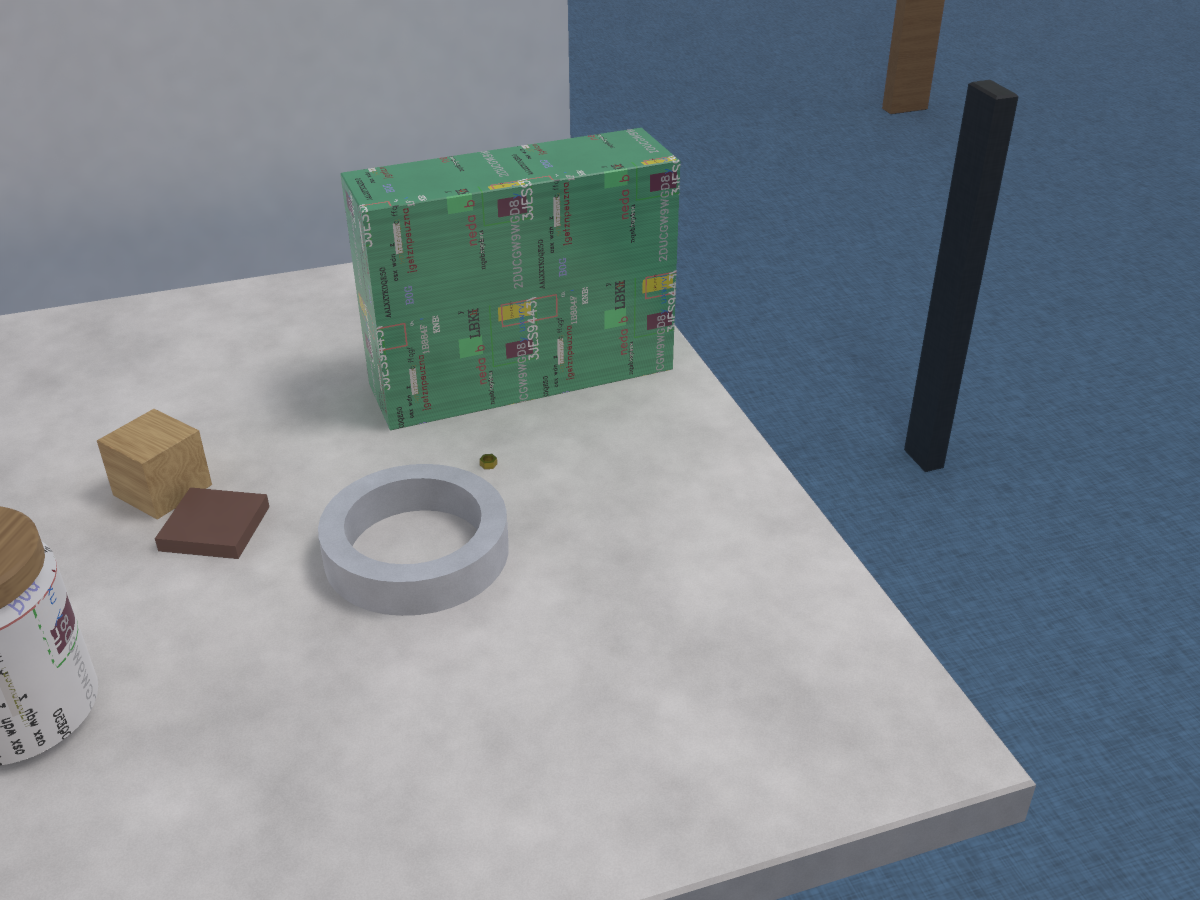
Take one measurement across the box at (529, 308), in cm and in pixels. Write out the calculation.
Physical size ≈ 16.4 cm
Opposite edges: (505, 148), (543, 397)
Size in pixels = sqrt((543 - 505)^2 + (397 - 148)^2) = 252 px
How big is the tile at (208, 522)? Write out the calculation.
Physical size ≈ 5.2 cm
Opposite edges: (168, 518), (256, 527)
Size in pixels = sqrt((256 - 168)^2 + (527 - 518)^2) = 88 px
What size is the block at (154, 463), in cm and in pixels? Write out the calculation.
Physical size ≈ 6.2 cm
Opposite edges: (111, 488), (200, 438)
Size in pixels = sqrt((200 - 111)^2 + (488 - 438)^2) = 102 px
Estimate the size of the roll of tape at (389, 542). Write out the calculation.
Physical size ≈ 10.1 cm
Opposite edges: (321, 552), (507, 527)
Size in pixels = sqrt((507 - 321)^2 + (552 - 527)^2) = 188 px
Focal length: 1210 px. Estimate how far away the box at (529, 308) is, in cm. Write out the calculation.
Depth = focal length * physical size / size in pixels = 1210 * 16.4 / 252 = 78.7 cm
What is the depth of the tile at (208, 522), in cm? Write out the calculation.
Depth = focal length * physical size / size in pixels = 1210 * 5.2 / 88 = 71.5 cm
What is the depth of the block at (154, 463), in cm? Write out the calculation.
Depth = focal length * physical size / size in pixels = 1210 * 6.2 / 102 = 73.5 cm
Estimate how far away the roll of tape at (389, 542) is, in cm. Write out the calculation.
Depth = focal length * physical size / size in pixels = 1210 * 10.1 / 188 = 65.0 cm
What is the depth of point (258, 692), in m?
0.599
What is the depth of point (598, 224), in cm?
75.6
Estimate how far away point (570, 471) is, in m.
0.747
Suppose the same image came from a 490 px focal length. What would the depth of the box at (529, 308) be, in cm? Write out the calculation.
Depth = focal length * physical size / size in pixels = 490 * 16.4 / 252 = 31.9 cm
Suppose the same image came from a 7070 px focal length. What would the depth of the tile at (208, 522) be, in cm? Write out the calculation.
Depth = focal length * physical size / size in pixels = 7070 * 5.2 / 88 = 417.8 cm
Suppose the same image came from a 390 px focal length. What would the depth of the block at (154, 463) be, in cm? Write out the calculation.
Depth = focal length * physical size / size in pixels = 390 * 6.2 / 102 = 23.7 cm
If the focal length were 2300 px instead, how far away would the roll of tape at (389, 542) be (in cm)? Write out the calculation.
Depth = focal length * physical size / size in pixels = 2300 * 10.1 / 188 = 123.6 cm
